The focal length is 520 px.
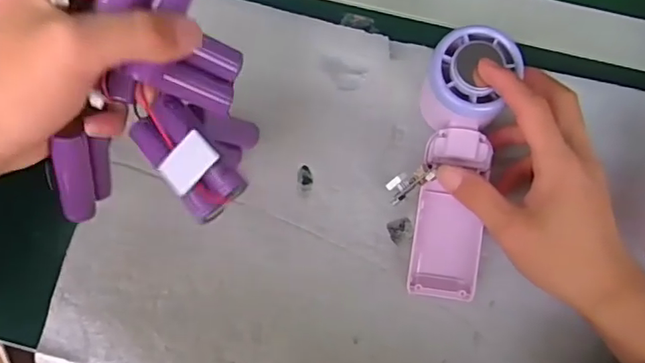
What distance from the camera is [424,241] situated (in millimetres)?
339

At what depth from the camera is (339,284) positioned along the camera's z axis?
1.122ft

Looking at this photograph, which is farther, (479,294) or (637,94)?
(637,94)

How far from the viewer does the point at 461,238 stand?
0.337m

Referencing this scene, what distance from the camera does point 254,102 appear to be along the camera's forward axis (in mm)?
383

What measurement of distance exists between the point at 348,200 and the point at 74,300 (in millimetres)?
195

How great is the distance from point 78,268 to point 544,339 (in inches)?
12.14

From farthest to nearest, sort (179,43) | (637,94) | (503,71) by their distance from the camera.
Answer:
(637,94), (503,71), (179,43)

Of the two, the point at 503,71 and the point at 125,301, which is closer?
the point at 503,71

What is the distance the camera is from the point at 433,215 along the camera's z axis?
340 mm

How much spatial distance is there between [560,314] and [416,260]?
97 millimetres

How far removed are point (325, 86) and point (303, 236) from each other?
11.0 cm

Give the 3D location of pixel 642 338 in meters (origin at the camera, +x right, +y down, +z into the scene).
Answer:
(0.174, 0.085, 0.271)

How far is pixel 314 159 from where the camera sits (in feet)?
1.219

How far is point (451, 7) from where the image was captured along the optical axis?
15.62 inches

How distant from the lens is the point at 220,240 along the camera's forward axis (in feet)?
1.149

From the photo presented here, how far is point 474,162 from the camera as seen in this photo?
0.332 metres

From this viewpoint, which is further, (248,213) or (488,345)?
(248,213)

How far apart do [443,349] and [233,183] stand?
0.170 metres

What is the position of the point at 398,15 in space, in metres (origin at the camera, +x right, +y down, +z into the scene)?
(0.058, -0.123, 0.405)

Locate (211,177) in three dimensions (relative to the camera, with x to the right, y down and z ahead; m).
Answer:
(-0.059, -0.002, 0.284)

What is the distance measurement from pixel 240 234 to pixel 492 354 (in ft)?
0.595

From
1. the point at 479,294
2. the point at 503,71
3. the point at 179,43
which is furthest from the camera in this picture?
the point at 479,294
